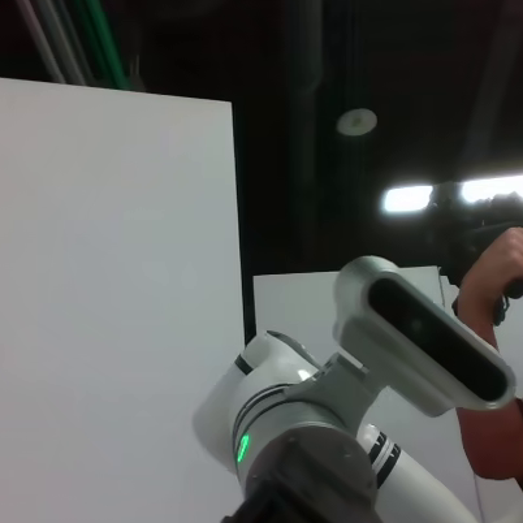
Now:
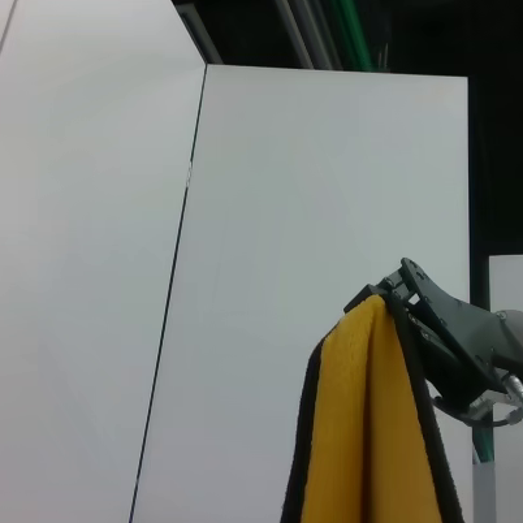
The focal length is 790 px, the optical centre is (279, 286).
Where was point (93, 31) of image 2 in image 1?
out of view
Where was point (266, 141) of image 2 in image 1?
[15, 161]
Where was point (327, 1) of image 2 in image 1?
[74, 6]
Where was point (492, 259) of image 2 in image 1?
[256, 279]
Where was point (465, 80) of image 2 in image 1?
[228, 105]
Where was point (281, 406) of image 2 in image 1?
[44, 462]
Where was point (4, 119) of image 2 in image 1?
out of view
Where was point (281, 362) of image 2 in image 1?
[42, 412]
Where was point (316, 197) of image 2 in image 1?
[77, 225]
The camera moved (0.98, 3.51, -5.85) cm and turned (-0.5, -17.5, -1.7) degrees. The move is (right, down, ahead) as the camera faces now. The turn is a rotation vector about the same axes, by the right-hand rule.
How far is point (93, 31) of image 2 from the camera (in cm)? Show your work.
Same point in image 1: out of view, so can't triangulate
Estimated depth ≈ 89.9 cm
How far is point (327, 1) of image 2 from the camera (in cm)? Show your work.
Same point in image 1: (74, 6)
Lens distortion: small
Without the rotation = (74, 6) rotated by (0.5, 17.5, 1.7) degrees = (328, 4)
Parallax in y = 4 - 1 = 3 px, too small to triangulate
Estimated depth ≈ 275.0 cm
